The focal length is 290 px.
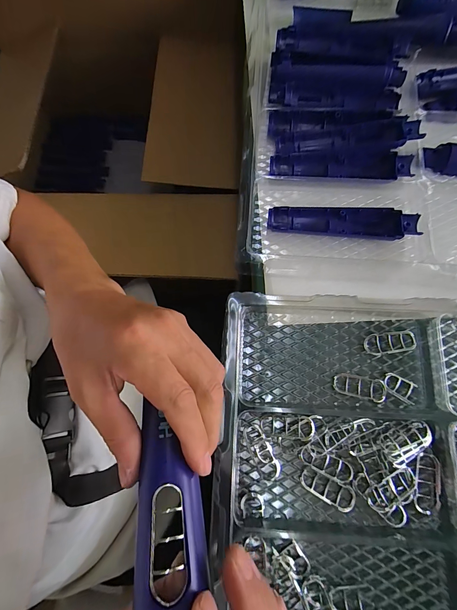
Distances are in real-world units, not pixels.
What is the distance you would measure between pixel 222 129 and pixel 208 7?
31.6 cm

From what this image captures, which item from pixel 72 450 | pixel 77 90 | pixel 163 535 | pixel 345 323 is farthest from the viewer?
pixel 77 90

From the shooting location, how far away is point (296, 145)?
37.5cm

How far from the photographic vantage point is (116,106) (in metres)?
0.732

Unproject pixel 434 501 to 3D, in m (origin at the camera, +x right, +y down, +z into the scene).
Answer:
(0.192, 0.183, 0.273)

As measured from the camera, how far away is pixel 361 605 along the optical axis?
260mm

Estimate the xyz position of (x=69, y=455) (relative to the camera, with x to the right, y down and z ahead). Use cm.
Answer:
(-15.0, 14.2, 27.7)

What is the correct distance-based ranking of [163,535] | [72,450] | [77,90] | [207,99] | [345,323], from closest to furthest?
[163,535] < [72,450] < [345,323] < [77,90] < [207,99]

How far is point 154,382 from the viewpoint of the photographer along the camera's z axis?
16.6 centimetres

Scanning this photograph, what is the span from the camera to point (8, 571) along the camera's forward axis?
22.4 cm

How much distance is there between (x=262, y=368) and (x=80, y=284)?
0.638 feet

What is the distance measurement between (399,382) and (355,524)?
0.140 m

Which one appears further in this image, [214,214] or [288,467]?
[214,214]

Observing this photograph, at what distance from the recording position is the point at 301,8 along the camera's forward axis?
432 mm

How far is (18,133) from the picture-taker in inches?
30.29

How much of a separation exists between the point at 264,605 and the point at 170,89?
3.113 ft

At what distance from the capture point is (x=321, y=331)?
0.323 metres

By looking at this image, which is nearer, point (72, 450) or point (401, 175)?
point (72, 450)

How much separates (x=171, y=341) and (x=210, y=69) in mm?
778

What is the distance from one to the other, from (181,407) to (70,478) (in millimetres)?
189

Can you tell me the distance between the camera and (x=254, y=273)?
343 millimetres

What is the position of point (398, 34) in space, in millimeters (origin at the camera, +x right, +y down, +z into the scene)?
(222, -352, 383)

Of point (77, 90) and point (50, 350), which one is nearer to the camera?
point (50, 350)
